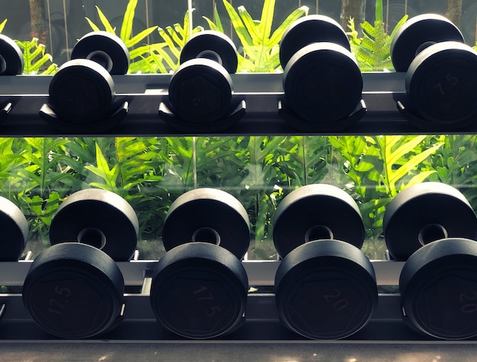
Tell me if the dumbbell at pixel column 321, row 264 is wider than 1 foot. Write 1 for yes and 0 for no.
0

